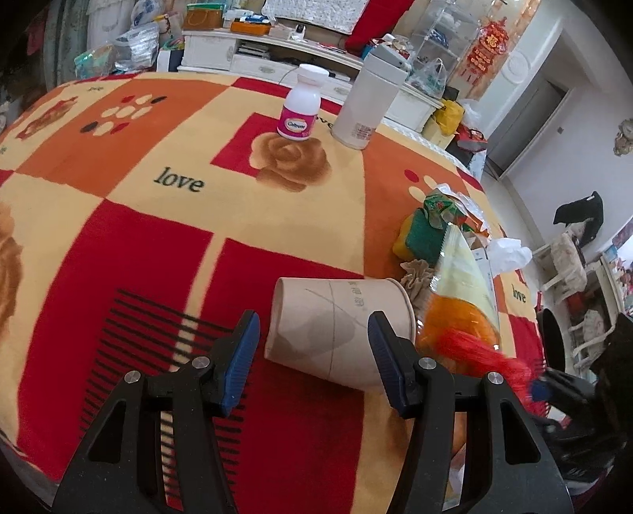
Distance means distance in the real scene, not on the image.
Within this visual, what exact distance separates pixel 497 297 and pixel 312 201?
1.001 ft

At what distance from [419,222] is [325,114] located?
0.968 ft

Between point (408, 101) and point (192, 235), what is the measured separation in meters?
1.81

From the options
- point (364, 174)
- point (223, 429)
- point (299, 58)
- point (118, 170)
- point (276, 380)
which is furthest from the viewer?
point (299, 58)

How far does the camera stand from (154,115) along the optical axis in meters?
0.26

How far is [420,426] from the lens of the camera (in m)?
0.05

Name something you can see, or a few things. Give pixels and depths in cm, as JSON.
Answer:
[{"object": "brown paper cup", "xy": [340, 328], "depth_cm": 13.8}, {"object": "white flask", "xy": [368, 103], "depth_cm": 29.3}, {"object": "pink-labelled pill bottle", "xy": [303, 105], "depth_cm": 27.9}, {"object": "brown rag", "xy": [417, 277], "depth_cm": 21.6}]

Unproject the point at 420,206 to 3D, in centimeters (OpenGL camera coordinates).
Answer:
(15.8, 7.8, -32.8)

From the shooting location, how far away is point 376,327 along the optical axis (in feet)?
0.35

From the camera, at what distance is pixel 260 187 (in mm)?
245

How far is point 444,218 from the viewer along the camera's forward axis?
0.788ft

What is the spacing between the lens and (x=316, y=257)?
0.22m

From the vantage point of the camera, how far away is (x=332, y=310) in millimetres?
142

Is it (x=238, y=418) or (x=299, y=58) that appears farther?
(x=299, y=58)

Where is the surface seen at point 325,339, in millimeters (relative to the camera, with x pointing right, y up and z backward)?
(7, -47, -136)

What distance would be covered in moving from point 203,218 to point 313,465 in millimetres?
221

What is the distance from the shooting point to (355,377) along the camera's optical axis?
0.14 meters

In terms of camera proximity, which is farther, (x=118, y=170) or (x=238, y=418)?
(x=118, y=170)
